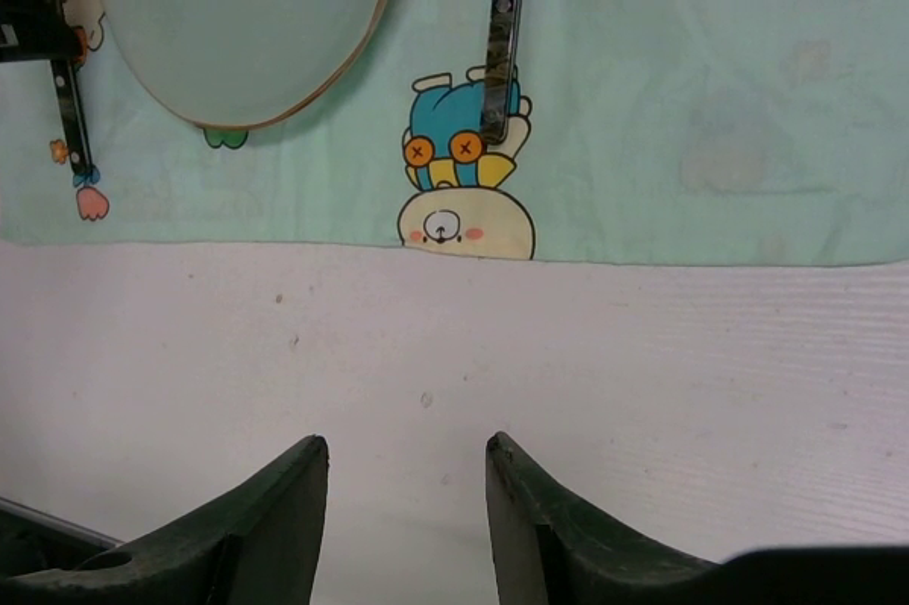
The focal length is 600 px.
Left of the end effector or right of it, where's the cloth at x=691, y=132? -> Right!
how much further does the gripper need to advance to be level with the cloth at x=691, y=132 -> 15.0 cm along the approach axis.
